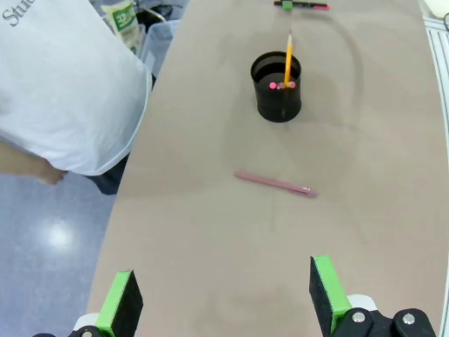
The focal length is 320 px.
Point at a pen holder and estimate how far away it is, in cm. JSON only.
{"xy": [279, 105], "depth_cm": 50.9}
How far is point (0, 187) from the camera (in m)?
2.00
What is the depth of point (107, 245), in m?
0.55
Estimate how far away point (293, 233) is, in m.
0.49
